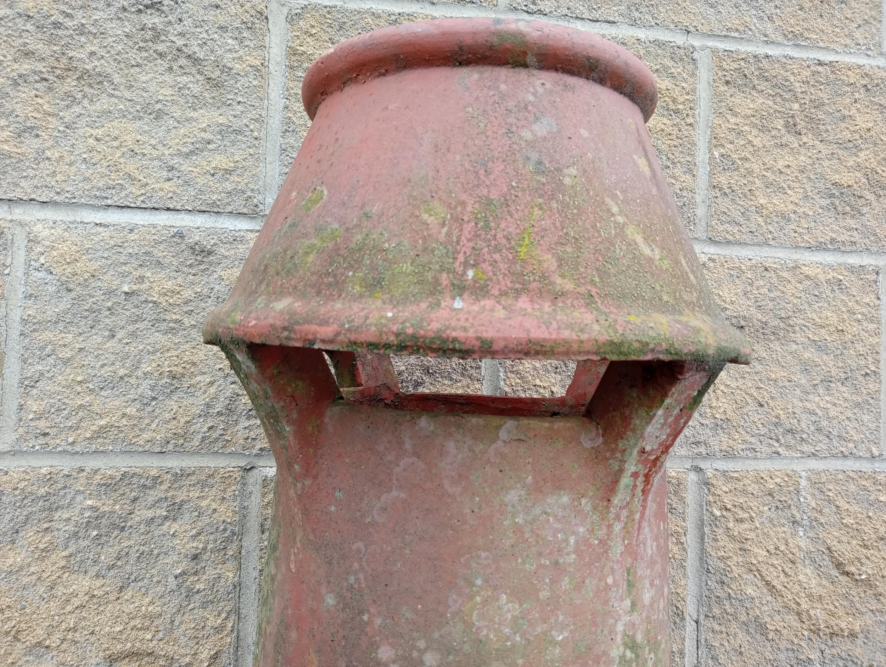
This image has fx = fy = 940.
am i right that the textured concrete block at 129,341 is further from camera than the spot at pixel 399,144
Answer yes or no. Yes.
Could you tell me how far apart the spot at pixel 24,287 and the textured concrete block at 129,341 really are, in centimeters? 10.8
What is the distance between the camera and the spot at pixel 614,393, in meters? 0.631
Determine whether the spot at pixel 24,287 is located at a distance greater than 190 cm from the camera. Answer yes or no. No.
